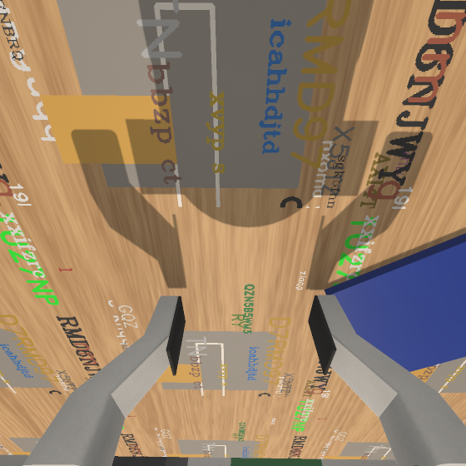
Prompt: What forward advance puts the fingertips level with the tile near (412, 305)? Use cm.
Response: 0.7 centimeters

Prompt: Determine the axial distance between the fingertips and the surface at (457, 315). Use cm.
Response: 0.6 centimeters

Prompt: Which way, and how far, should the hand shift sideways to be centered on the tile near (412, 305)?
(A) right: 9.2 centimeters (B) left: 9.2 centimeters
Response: (A) right: 9.2 centimeters

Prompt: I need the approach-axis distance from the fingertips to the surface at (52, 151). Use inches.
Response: 0.7 inches

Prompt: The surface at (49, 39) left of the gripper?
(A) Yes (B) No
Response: (A) Yes

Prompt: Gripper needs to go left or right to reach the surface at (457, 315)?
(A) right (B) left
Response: (A) right

